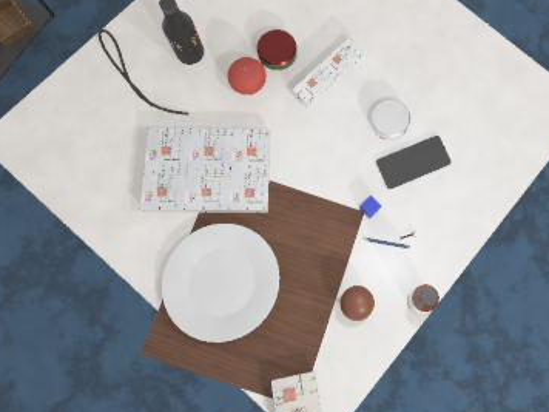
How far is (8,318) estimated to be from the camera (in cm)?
221.6

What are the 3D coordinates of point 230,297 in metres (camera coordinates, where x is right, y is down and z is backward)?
(-0.081, 0.172, -1.404)

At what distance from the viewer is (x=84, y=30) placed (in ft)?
7.777

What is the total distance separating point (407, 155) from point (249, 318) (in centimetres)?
45.2

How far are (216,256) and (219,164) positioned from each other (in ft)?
0.598

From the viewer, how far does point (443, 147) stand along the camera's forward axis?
1.422m

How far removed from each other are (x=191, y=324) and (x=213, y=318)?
0.040m

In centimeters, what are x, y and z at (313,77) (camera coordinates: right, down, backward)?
(8.0, -26.8, -143.6)

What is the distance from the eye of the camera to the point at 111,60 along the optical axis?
1.508 metres

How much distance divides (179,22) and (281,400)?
2.400ft

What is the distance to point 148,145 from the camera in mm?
1445

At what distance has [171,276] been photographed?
4.622 feet

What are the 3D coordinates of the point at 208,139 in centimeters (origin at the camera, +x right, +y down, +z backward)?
(-13.2, -13.6, -143.9)

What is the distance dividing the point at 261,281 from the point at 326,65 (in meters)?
0.460

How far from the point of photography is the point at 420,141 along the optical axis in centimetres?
143.0

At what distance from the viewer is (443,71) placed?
1461 mm

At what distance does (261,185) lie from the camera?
1.414m
